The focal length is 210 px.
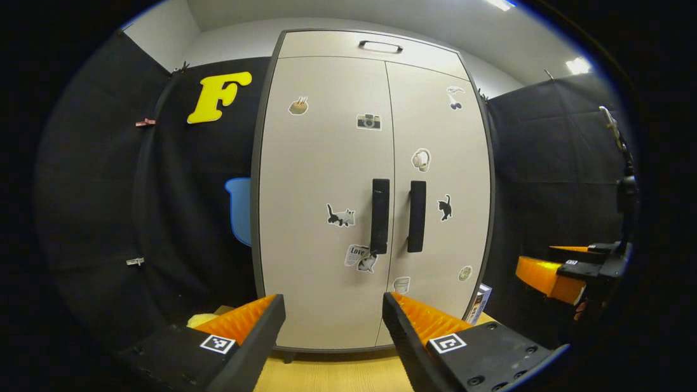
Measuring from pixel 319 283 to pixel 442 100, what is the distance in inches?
21.30

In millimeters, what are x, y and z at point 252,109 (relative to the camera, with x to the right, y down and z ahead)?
(-386, -409, 699)

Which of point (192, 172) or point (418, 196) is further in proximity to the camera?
point (192, 172)

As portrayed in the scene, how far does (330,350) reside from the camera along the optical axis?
0.382 metres

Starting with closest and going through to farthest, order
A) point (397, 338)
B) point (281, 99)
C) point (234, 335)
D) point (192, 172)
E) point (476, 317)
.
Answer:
point (234, 335)
point (397, 338)
point (281, 99)
point (476, 317)
point (192, 172)

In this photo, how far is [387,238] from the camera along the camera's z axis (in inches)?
13.52

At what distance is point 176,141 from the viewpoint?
61.9 centimetres

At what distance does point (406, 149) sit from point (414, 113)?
3.96 inches

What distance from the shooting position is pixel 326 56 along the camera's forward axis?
1.215 ft

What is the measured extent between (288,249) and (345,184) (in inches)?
6.82

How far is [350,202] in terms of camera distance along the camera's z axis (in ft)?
1.210

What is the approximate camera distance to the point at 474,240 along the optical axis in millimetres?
397

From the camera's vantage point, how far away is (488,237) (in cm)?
40.1

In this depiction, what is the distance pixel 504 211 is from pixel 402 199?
975 millimetres

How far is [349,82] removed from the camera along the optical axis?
373mm

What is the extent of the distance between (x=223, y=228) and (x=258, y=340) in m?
0.754

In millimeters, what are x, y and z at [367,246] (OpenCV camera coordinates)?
(37, 108, 375)

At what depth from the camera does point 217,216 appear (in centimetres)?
67.9

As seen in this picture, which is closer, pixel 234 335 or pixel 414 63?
pixel 234 335

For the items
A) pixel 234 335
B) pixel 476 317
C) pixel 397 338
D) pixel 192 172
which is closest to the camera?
pixel 234 335

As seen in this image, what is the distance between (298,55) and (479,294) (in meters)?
0.889

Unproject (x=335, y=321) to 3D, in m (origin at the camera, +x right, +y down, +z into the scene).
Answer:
(-0.024, 0.321, 0.376)
